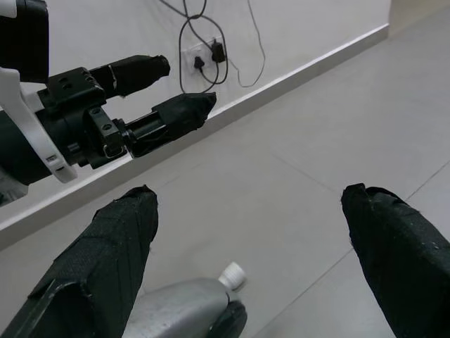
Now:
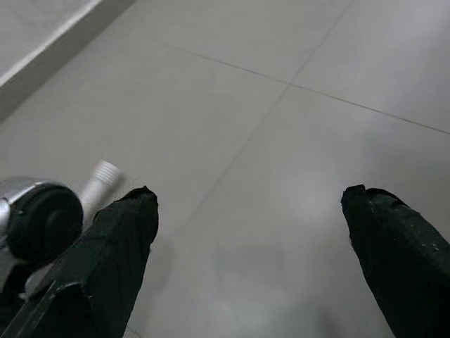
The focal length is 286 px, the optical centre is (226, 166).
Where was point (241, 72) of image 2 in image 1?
[337, 196]
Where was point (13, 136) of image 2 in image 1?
hidden
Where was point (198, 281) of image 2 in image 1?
out of view
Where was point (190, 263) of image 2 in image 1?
out of view
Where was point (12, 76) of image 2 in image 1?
hidden
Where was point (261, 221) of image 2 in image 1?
out of view
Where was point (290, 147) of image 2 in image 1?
hidden
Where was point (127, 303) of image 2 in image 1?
on the gripper
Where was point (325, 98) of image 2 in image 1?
hidden
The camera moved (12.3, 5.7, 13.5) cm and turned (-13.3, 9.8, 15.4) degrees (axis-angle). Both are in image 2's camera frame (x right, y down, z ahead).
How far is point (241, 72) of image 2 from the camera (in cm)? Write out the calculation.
In image 1: (337, 196)
Lens distortion: small
Without the rotation = (337, 196) rotated by (13.3, -9.8, -15.4) degrees = (280, 107)
Disparity in x = 280 - 241 = 39 px
Pixels from centre = 280 - 226 = 54 px
Depth = (focal length * move right - pixels from centre * move ahead) / disparity = (286 * 12.3 - 54 * 13.5) / 39 = (3517.8 - 729) / 39 = 2788.8 / 39 = 71.5 cm
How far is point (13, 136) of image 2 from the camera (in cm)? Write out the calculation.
In image 1: hidden, so can't triangulate
Depth ~ 80.8 cm
